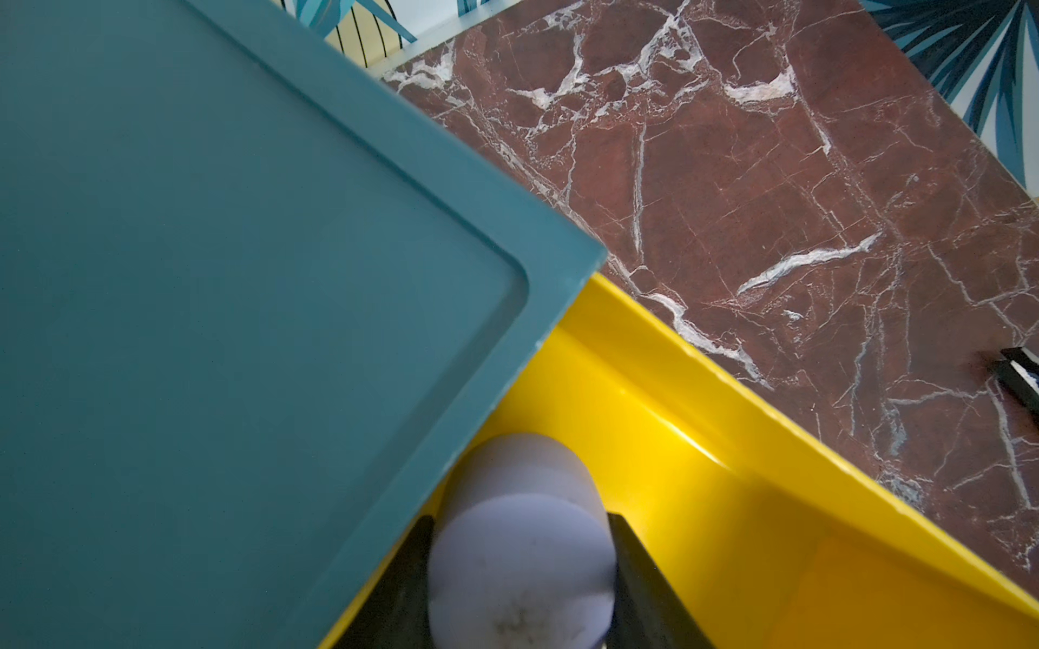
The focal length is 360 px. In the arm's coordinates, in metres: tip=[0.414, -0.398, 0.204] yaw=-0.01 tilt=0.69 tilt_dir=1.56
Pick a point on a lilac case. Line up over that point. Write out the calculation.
Lilac case: pixel (519, 584)
Going straight down, the gripper lands at: (519, 528)
Offset right in the image ≈ 0.000 m
Offset up in the image ≈ -0.004 m
Image right, in the arm's axes = (cos(yaw), sin(yaw)) = (cos(-0.01), sin(-0.01)) = (1.000, -0.010)
Image up, in the arm's axes = (-sin(yaw), cos(yaw)) = (0.010, 1.000)
Move = offset right × image right + offset up × image up = 0.000 × (1.000, -0.010) + (-0.004) × (0.010, 1.000) = (0.000, -0.004) m
Goal = tip + move = (0.414, -0.398) + (0.000, -0.004) = (0.414, -0.402) m
Length of the move = √(0.000² + (-0.004)²) = 0.004 m
Lined up before the move (within 0.02 m)? 0.004 < 0.02, so yes
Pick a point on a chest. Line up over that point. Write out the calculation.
Chest: pixel (224, 280)
Going straight down, the gripper lands at: (519, 528)
Offset right in the image ≈ -0.060 m
Offset up in the image ≈ 0.051 m
Image right, in the arm's axes = (cos(yaw), sin(yaw)) = (cos(-0.01), sin(-0.01)) = (1.000, -0.010)
Image up, in the arm's axes = (-sin(yaw), cos(yaw)) = (0.010, 1.000)
Move = offset right × image right + offset up × image up = -0.060 × (1.000, -0.010) + 0.051 × (0.010, 1.000) = (-0.059, 0.052) m
Goal = tip + move = (0.414, -0.398) + (-0.059, 0.052) = (0.355, -0.346) m
Length of the move = √((-0.059)² + 0.052²) = 0.079 m
Lined up before the move (within 0.02 m)? 0.079 ≥ 0.02, so no
